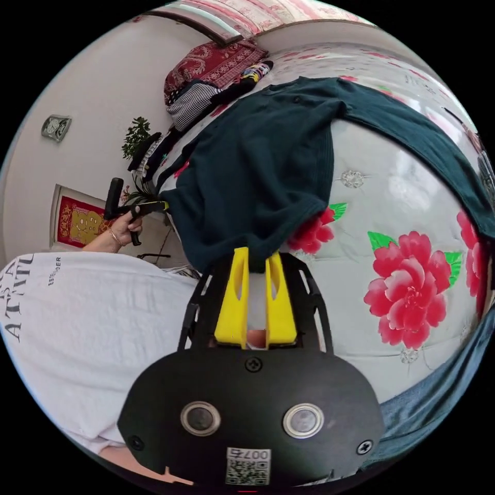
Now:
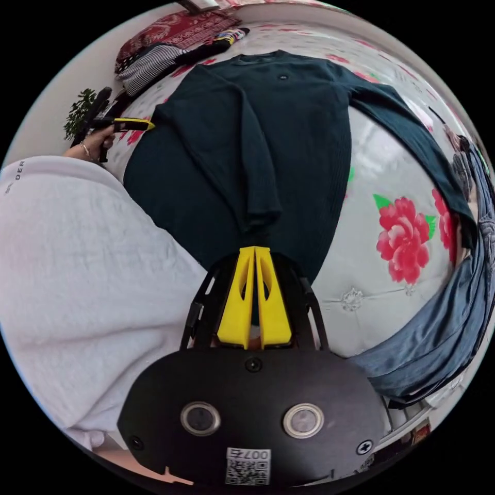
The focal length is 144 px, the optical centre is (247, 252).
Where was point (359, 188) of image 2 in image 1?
[351, 225]
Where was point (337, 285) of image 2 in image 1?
hidden
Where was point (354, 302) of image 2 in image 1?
hidden
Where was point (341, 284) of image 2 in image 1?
hidden
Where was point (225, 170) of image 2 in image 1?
[227, 212]
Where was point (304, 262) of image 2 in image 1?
hidden
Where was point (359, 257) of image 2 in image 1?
[340, 308]
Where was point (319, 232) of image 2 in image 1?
hidden
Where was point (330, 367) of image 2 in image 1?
on the gripper
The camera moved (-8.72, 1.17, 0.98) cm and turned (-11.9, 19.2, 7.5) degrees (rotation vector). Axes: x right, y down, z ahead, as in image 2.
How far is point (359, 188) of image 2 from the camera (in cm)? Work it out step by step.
Match in image 1: (351, 225)
Lens distortion: too large to triangulate
Depth by eye ≈ 14.7 cm
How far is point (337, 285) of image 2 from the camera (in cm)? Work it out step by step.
Match in image 1: hidden, so can't triangulate
Depth by eye ≈ 15.5 cm
